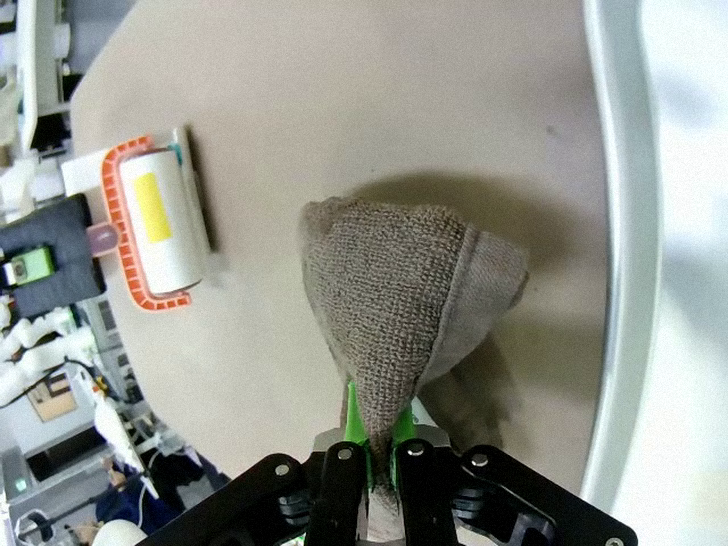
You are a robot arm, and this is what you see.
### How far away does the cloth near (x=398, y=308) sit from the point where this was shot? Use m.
0.112

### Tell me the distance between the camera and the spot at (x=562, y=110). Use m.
0.132

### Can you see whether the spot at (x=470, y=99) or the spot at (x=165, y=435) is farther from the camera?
spot at (x=165, y=435)

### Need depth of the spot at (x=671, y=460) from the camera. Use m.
0.134

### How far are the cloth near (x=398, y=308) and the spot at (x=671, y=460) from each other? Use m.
0.146

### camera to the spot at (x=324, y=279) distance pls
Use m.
0.132

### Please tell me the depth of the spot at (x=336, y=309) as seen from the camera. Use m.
0.127

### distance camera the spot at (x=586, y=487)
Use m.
0.140

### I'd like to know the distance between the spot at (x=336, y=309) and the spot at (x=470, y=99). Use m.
0.101

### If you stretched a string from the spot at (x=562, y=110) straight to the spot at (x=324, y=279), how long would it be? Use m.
0.105

